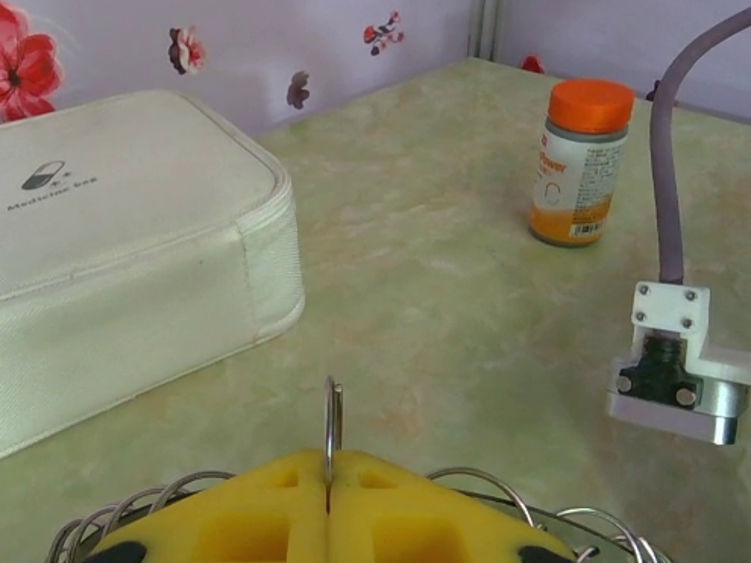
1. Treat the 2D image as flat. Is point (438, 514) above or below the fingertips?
Below
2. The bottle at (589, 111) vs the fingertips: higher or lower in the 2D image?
Higher
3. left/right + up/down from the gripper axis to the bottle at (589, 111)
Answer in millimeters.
163 mm right; 30 mm down
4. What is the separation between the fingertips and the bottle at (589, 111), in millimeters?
Roughly 351 mm
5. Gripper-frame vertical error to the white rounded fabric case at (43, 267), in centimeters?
7.2 cm down
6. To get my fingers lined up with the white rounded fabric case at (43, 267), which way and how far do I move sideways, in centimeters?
14.0 cm left
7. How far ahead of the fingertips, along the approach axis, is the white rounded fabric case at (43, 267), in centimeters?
Roughly 17.8 cm
